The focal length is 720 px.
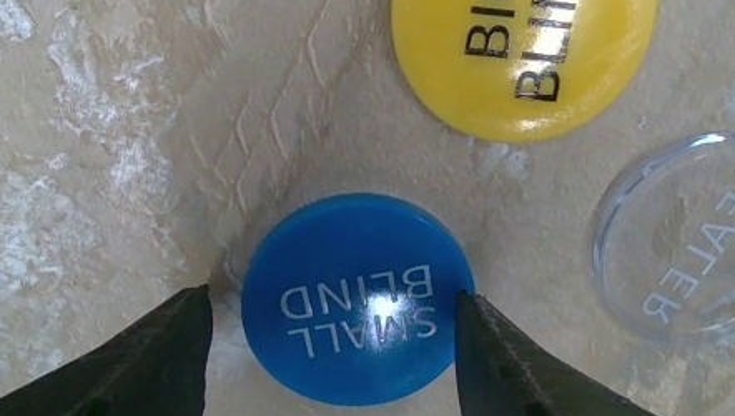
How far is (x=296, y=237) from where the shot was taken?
0.14m

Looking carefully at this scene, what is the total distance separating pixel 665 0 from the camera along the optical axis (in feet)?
0.45

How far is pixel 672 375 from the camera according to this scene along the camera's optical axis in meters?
0.17

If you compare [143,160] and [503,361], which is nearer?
[503,361]

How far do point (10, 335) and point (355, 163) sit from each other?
0.277 ft

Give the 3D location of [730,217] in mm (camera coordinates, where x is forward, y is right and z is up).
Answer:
(155, 79, -2)

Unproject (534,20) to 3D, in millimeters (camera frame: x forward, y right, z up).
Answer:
(131, 31, 35)

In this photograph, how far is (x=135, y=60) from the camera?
13.5cm

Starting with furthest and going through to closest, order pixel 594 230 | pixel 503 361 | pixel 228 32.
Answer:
pixel 594 230
pixel 228 32
pixel 503 361

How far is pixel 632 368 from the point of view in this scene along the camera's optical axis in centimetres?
17.1

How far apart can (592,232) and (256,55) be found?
0.08 metres

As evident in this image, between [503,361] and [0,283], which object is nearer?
[503,361]

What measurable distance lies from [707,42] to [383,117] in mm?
67

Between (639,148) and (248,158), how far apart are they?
3.20 inches

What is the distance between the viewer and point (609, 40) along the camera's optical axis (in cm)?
13.3

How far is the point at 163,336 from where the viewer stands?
0.11 meters

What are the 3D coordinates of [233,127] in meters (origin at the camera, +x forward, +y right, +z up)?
(0.142, -0.027, 0.016)

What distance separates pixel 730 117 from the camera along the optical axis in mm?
148

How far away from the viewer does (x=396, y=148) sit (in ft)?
0.48

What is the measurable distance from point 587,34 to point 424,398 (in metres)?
0.09

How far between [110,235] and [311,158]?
0.04 meters

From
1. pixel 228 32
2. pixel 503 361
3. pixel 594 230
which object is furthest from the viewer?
pixel 594 230

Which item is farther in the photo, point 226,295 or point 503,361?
point 226,295
